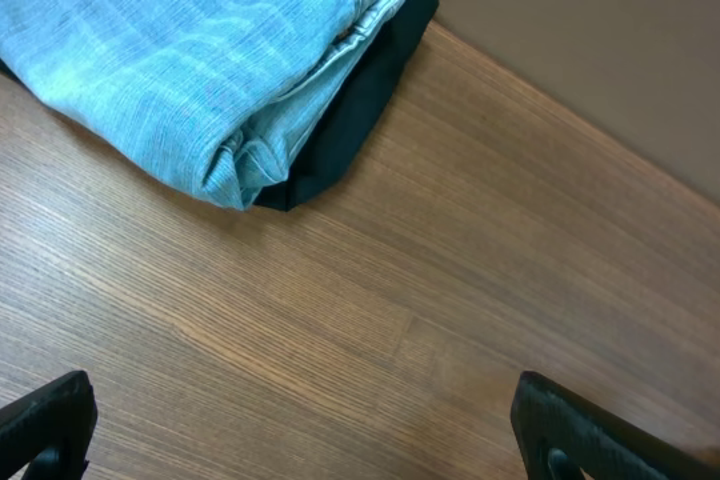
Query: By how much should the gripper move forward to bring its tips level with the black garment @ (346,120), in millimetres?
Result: 276 mm.
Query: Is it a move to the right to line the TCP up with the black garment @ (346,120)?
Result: Yes.
